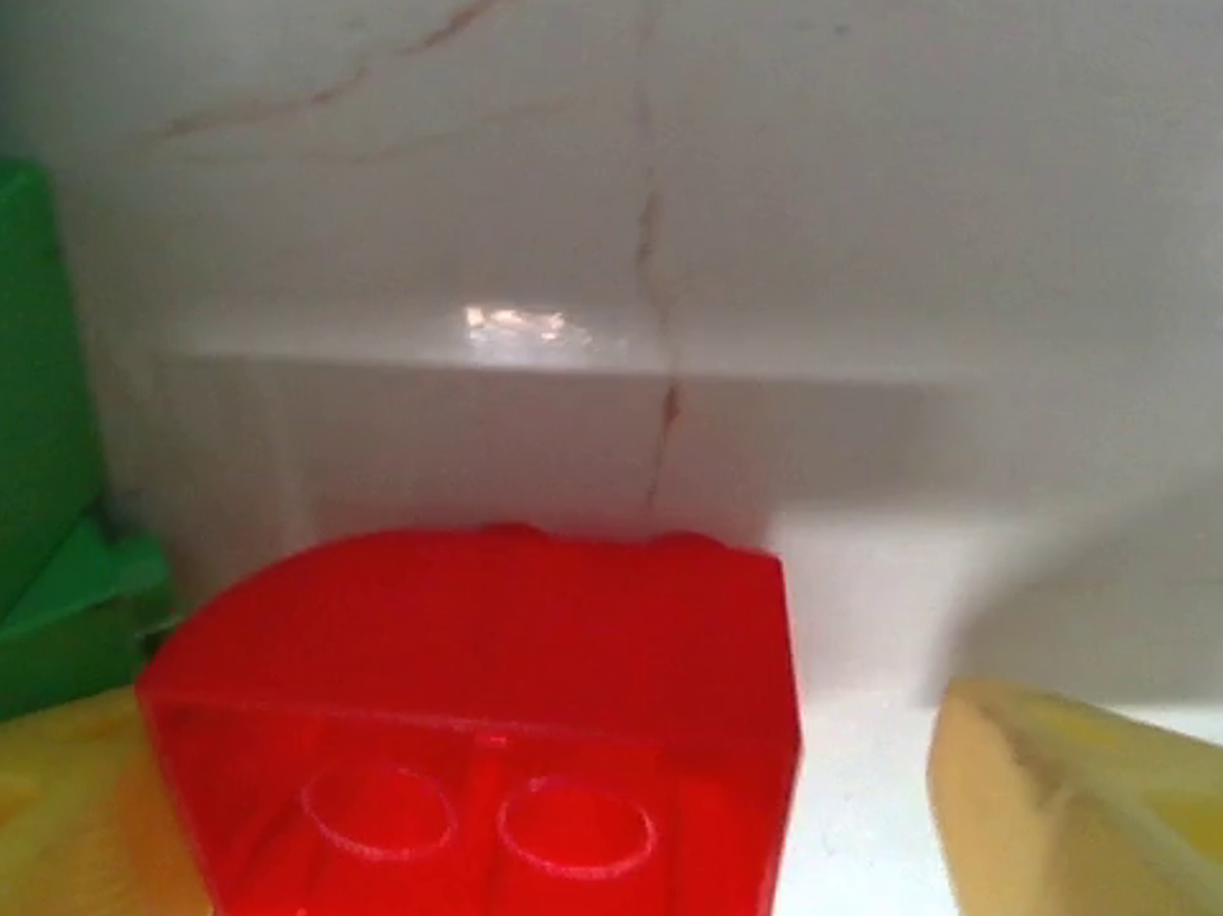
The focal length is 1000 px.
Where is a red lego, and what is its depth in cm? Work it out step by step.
Location: (522, 731)
Edges: (144, 703), (797, 762)
Size in the image = √((797 - 144)² + (762 - 703)²) = 656 px
True size ≈ 4.7 cm
Depth = focal length · true size / size in the image = 1000 · 4.7 / 656 = 7.2 cm
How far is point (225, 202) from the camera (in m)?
0.076
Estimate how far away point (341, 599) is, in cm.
7.9
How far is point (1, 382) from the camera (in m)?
0.074
